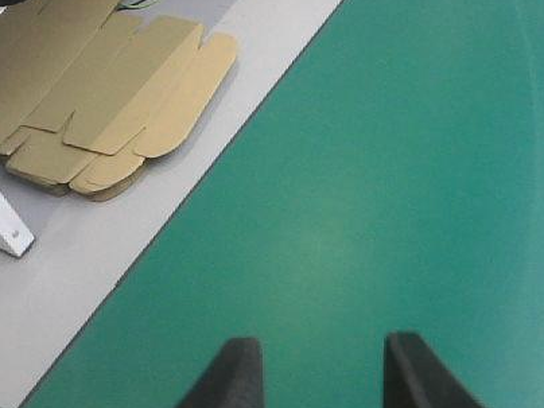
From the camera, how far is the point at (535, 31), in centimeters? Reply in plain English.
The point at (535, 31) sits 40.9 cm from the camera.

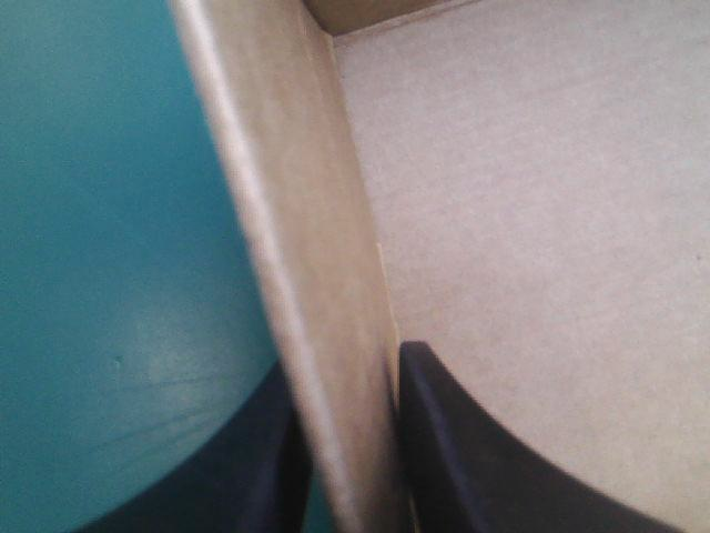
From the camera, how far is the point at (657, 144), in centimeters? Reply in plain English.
The point at (657, 144) sits 14.2 cm from the camera.

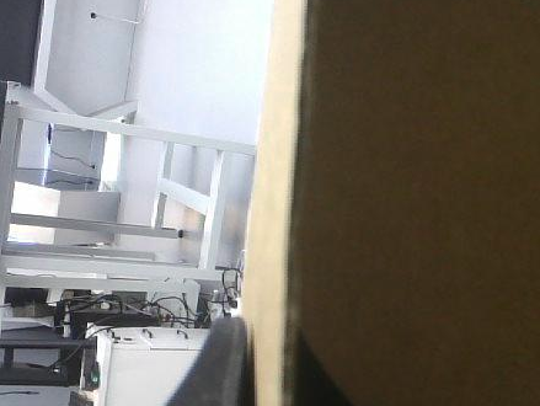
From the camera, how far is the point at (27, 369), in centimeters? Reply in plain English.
The point at (27, 369) sits 228.4 cm from the camera.

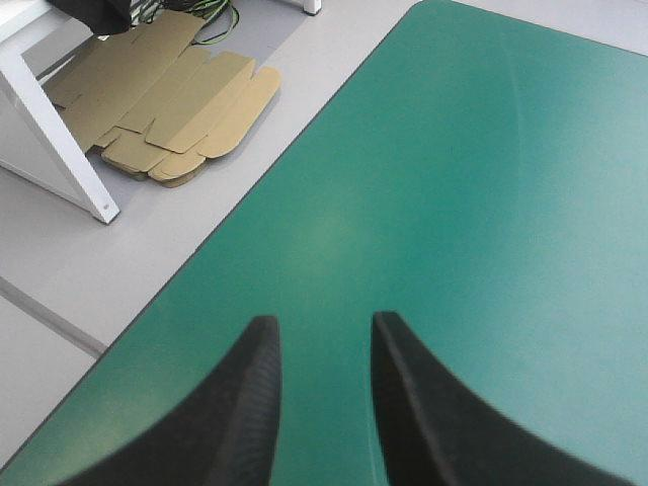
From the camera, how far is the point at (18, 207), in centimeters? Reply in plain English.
The point at (18, 207) sits 122.6 cm from the camera.

